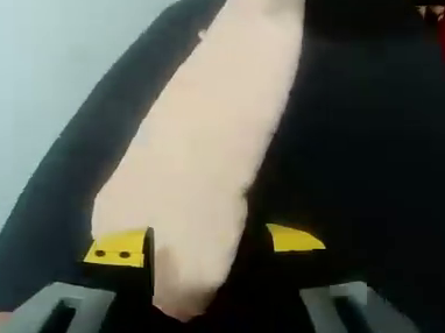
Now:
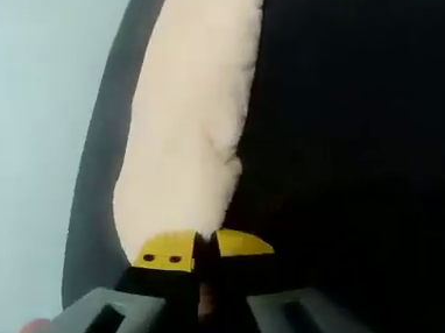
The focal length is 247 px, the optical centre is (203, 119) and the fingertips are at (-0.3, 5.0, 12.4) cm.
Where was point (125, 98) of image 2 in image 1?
[129, 114]
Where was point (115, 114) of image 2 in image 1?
[114, 122]
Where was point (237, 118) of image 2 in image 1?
[251, 169]
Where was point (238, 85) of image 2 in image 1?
[257, 145]
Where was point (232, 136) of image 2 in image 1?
[245, 182]
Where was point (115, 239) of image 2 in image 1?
[88, 236]
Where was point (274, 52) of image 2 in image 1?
[292, 131]
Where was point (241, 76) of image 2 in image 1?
[262, 139]
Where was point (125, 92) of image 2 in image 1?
[130, 110]
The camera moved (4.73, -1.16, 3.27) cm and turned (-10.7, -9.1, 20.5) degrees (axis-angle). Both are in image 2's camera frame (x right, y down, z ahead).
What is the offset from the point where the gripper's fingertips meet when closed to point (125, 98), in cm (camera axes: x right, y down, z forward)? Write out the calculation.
Same point in image 1: (129, 114)
Lens distortion: small
Corrected for the turn = (129, 114) rotated by (10.7, 9.1, -20.5) degrees = (164, 88)
Shift in x = 164 - 125 = 39 px
Pixels from centre = 164 - 203 = -39 px
Depth = (focal length · move right - pixels from centre · move ahead) / shift = (247 · 4.73 - (-39) · 3.27) / 39 = (1168.31 - (-127.53)) / 39 = 1295.84 / 39 = 33.2 cm
Right of the camera ≈ -11.0 cm
Down from the camera ≈ -3.0 cm
Offset = (right, down, depth) - fingertips = (-11.0, -3.0, 33.2) - (-0.3, 5.0, 12.4) = (-10.7, -8.0, 20.8) cm
Is that point where the fingertips would close? no
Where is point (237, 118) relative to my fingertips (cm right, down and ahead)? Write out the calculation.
Same point in image 1: (251, 169)
Lens distortion: small
Corrected for the turn = (251, 169) rotated by (10.7, 9.1, -20.5) degrees = (299, 97)
Shift in x = 299 - 237 = 62 px
Pixels from centre = 299 - 203 = 96 px
Depth = (focal length · move right - pixels from centre · move ahead) / shift = (247 · 4.73 - 96 · 3.27) / 62 = (1168.31 - 313.92) / 62 = 854.39 / 62 = 13.8 cm
Right of the camera = (x - centre x) · depth / focal length = (237 - 203) · 13.8 / 247 = 1.9 cm
Down from the camera = (y - centre y) · depth / focal length = (118 - 119) · 13.8 / 247 = -0.1 cm
Offset = (right, down, depth) - fingertips = (1.9, -0.1, 13.8) - (-0.3, 5.0, 12.4) = (2.2, -5.1, 1.4) cm
Is that point where the fingertips would close? no
